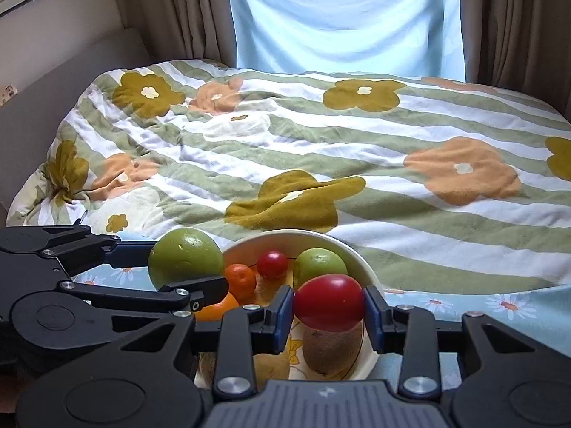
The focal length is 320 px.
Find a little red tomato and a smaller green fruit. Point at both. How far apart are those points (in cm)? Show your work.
Little red tomato: pixel (272, 264), depth ≈ 31.7 cm
Smaller green fruit: pixel (320, 265), depth ≈ 28.0 cm
Offset in the image plane ≈ 4.9 cm
Depth offset = 31.7 − 28.0 = 3.7 cm
Distance = √(offset in the image plane² + depth offset²) = √(4.9² + 3.7²) = 6.1 cm
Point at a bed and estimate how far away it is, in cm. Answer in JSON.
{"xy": [365, 161], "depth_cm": 76.7}
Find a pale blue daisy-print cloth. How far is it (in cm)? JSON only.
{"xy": [535, 310], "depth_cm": 27.7}
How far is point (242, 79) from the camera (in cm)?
116.8
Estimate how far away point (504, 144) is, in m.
0.765
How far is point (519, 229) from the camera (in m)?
0.556
